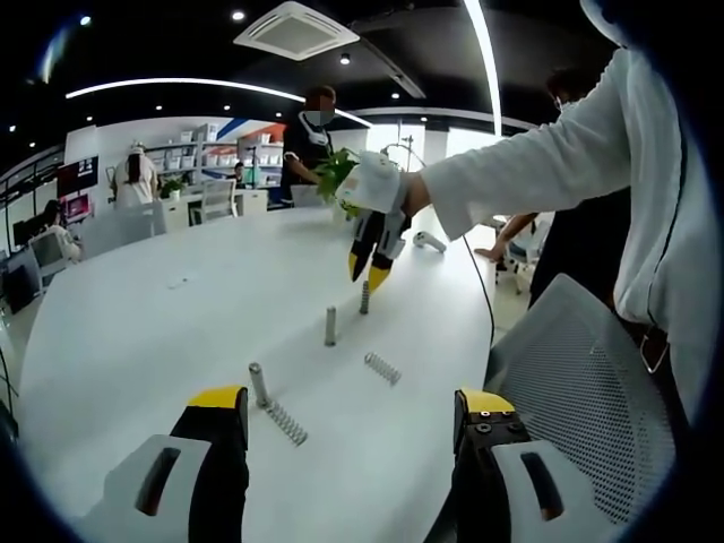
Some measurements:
The distance from the camera to pixel x=315, y=257 is 0.647 m.
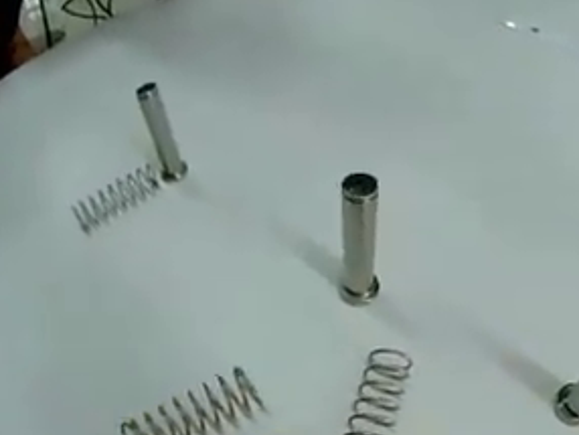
The distance from the camera to pixel x=7, y=399 is 0.153 m.
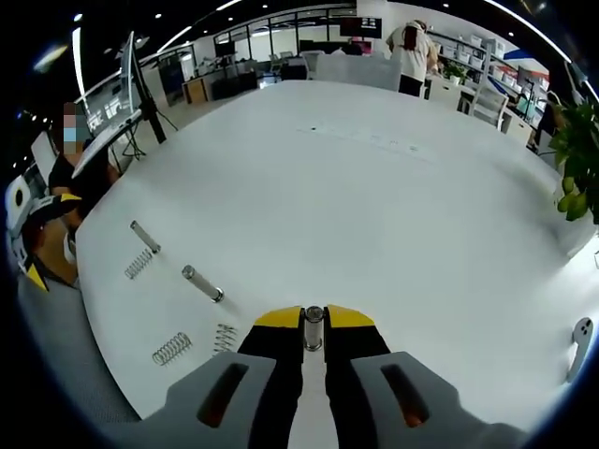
The distance from the camera to pixel x=356, y=119 is 0.450 m.
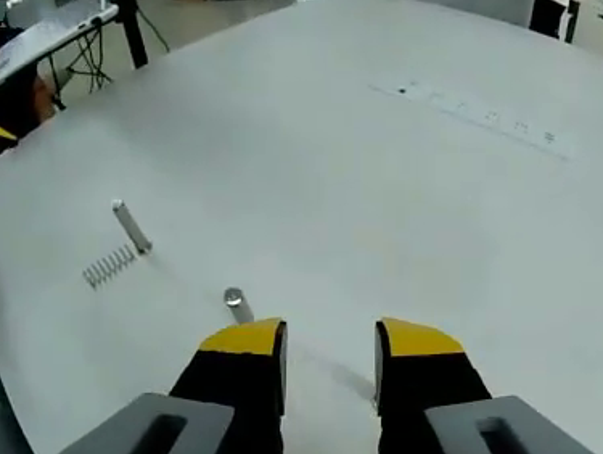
The distance from the camera to pixel x=348, y=329 is 0.229 m.
